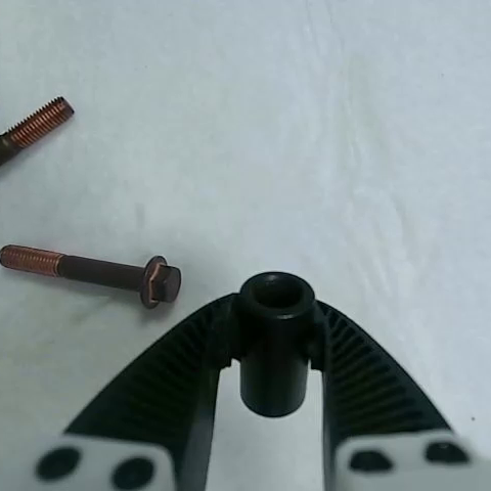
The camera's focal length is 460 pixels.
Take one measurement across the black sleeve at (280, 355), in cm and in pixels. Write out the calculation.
Actual size: about 4.3 cm
Opposite edges: (280, 417), (282, 273)
Apparent size = sqrt((282 - 280)^2 + (417 - 273)^2) = 144 px
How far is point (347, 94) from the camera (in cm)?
19.0
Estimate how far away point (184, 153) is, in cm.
19.1
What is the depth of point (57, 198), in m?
0.19
